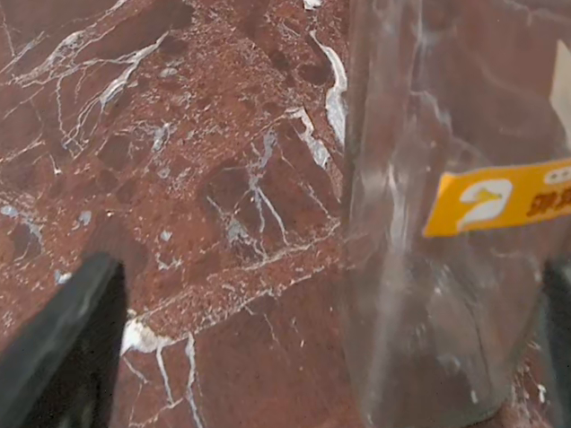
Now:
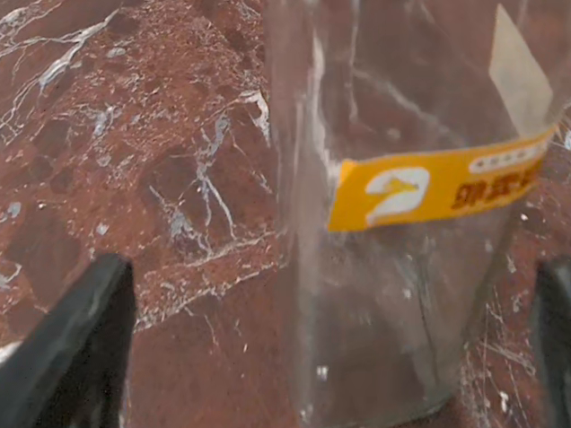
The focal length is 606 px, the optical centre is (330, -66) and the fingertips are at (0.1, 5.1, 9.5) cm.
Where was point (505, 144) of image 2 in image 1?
out of view
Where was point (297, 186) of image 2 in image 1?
[395, 196]
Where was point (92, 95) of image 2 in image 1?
[148, 112]
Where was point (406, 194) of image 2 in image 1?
[491, 203]
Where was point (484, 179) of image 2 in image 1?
[555, 190]
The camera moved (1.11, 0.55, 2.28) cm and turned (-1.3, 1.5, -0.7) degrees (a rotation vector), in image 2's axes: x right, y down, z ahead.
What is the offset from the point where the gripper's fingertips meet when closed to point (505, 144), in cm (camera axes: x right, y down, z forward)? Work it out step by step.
Match in image 1: out of view, so can't triangulate
Depth by eye ≈ 10.4 cm
Right of the camera ≈ 3.0 cm
Down from the camera ≈ 3.4 cm
Offset = (right, down, depth) - fingertips = (3.0, 3.4, 10.4) - (0.1, 5.1, 9.5) = (2.9, -1.7, 0.9) cm
Would the fingertips close on that exact spot? no
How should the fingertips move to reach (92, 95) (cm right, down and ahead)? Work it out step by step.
Match in image 1: (148, 112)
Lens distortion: small
With the camera's turn undone = (148, 112) rotated by (1.3, -1.5, 0.7) degrees = (130, 96)
Parallax in x = 130 - 92 = 38 px
Pixels from centre = 130 - 330 = -200 px
Depth = (focal length · move right - pixels from centre · move ahead) / parallax = (606 · 1.11 - (-200) · 2.28) / 38 = (672.66 - (-456)) / 38 = 1128.66 / 38 = 29.7 cm
Right of the camera ≈ -11.7 cm
Down from the camera ≈ 7.4 cm
Offset = (right, down, depth) - fingertips = (-11.7, 7.4, 29.7) - (0.1, 5.1, 9.5) = (-11.8, 2.3, 20.2) cm
Would the fingertips close on that exact spot? no
